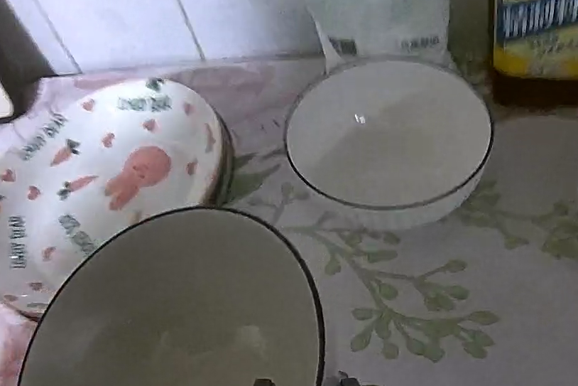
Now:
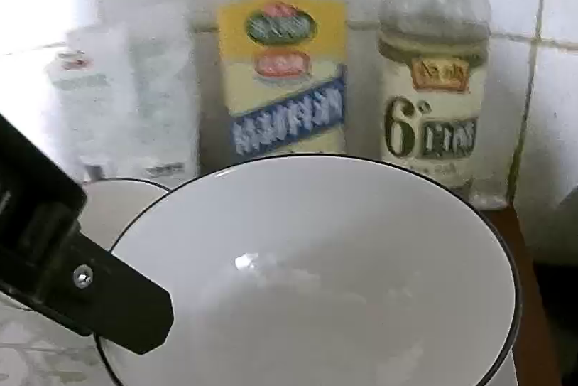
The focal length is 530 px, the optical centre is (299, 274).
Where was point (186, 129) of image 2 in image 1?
[441, 3]
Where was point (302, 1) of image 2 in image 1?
out of view
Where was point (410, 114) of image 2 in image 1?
out of view
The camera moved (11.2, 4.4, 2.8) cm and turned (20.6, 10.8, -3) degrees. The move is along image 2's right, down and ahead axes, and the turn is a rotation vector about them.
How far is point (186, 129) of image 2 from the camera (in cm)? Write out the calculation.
In image 1: (441, 3)
Lens distortion: too large to triangulate
Depth by eye: about 34.1 cm
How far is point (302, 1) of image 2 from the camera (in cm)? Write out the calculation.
In image 1: out of view, so can't triangulate
Depth by eye: about 25.4 cm
